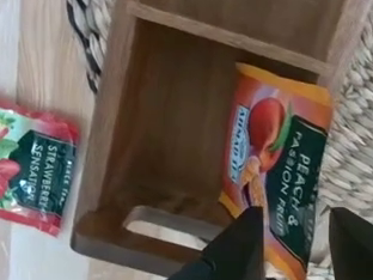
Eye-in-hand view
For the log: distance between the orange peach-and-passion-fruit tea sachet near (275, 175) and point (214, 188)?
6.2 cm
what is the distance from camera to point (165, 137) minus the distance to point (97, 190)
3.5 cm
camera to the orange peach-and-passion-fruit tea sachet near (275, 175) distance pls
12.3 cm
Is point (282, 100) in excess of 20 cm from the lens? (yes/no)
No
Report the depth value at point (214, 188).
18.2 cm
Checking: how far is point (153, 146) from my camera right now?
18.2 cm
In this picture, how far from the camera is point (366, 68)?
16.6 cm
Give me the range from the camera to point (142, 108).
17.1 cm
